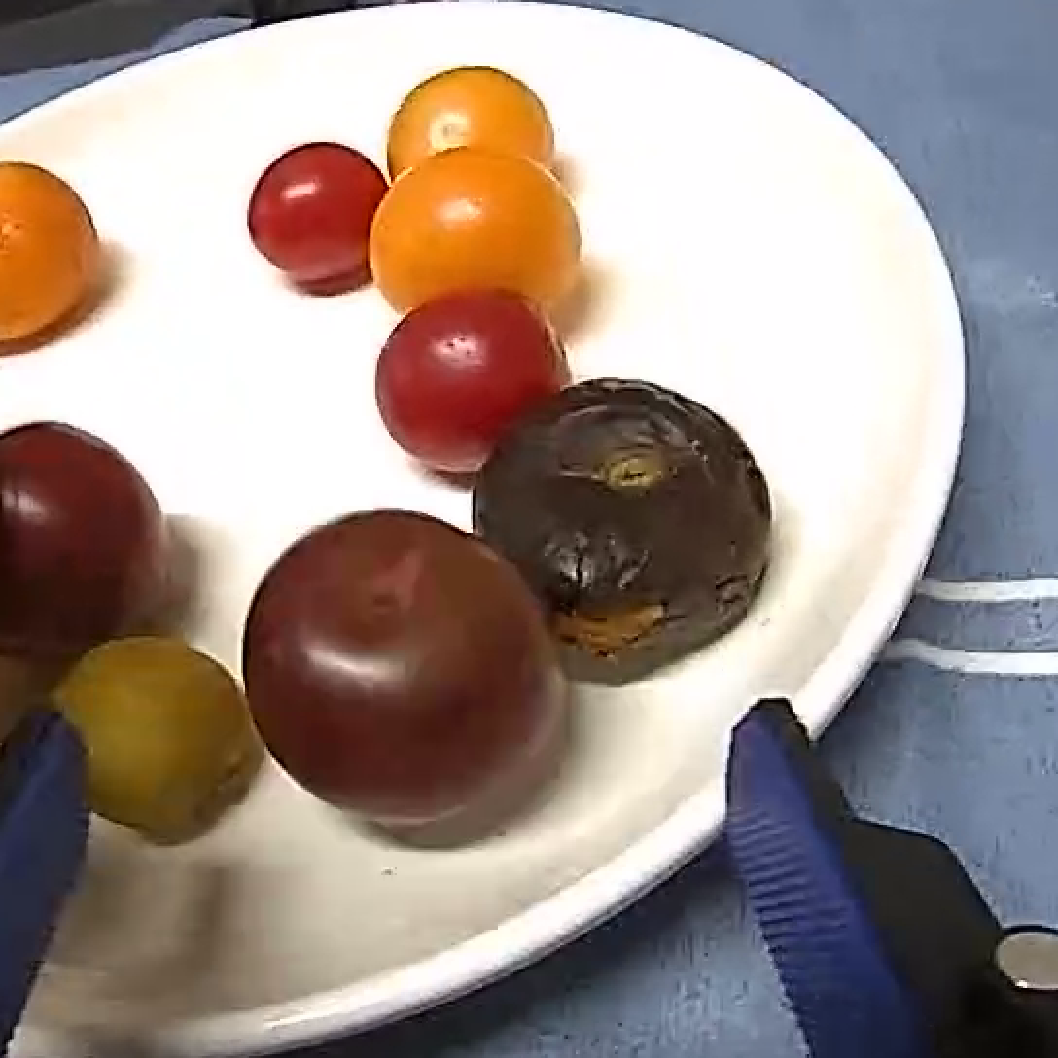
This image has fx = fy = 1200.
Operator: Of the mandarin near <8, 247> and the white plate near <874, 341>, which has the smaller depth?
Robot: It looks like the white plate is nearer.
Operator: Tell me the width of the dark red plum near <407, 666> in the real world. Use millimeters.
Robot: Around 38 mm across.
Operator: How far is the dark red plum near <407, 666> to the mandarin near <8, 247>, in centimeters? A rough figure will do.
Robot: That's roughly 16 cm.
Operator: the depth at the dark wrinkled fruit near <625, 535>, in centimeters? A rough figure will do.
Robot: Looks like 16 cm.
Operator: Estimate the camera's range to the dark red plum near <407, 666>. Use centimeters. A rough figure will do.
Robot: The depth is 14 cm.
